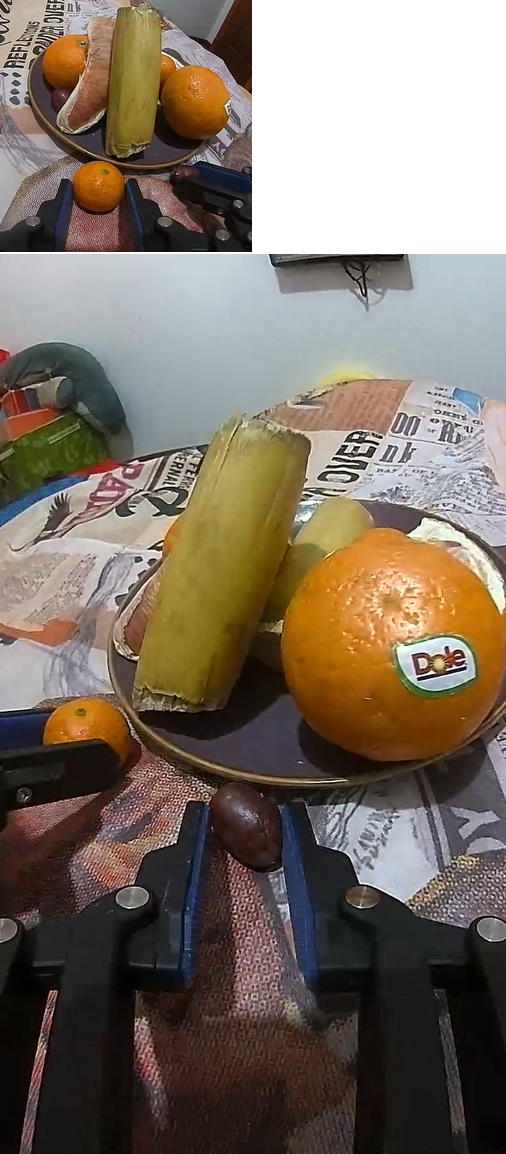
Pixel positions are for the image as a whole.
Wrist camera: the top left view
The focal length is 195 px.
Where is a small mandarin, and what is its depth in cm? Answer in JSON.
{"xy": [98, 190], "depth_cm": 10.9}
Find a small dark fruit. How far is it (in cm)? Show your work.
Pixel: (60, 95)
Endpoints: (52, 107), (65, 88)
Span in the image = sqrt((65 - 52)^2 + (107 - 88)^2) = 23 px
Physical span: about 1.9 cm
Depth = focal length * physical span / span in the image = 195 * 1.9 / 23 = 16.1 cm
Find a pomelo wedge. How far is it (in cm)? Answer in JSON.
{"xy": [90, 92], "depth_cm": 14.1}
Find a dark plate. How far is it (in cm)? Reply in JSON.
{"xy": [93, 141], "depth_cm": 15.2}
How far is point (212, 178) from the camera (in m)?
0.13
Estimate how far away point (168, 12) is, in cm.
152.5
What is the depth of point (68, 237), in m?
0.11
